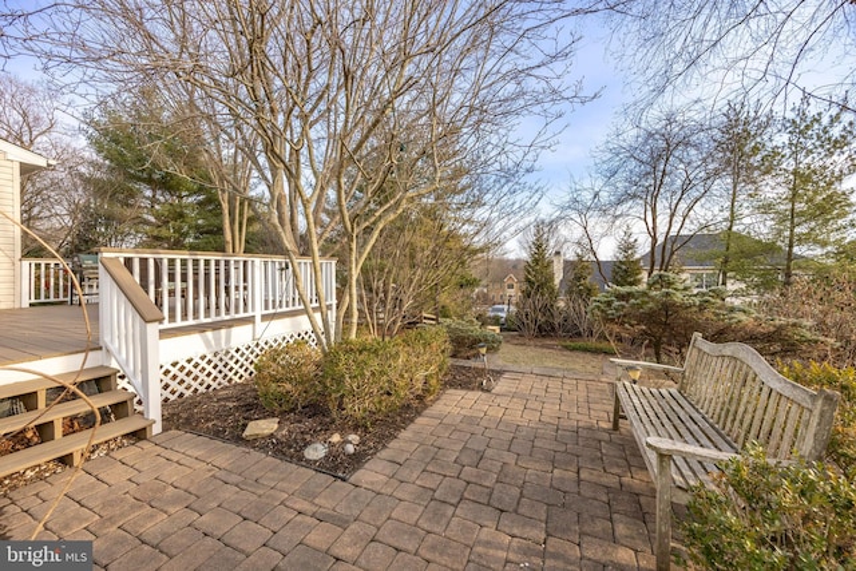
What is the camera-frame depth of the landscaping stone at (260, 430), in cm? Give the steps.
Opposite edges: (242, 432), (279, 426)
Actual size across the line of sight ≈ 31.9 cm
Size in pixels = √((279 - 242)² + (432 - 426)²) = 37 px
Focal length ≈ 360 px
Distance = focal length × actual size / size in pixels = 360 × 31.9 / 37 = 310.4 cm
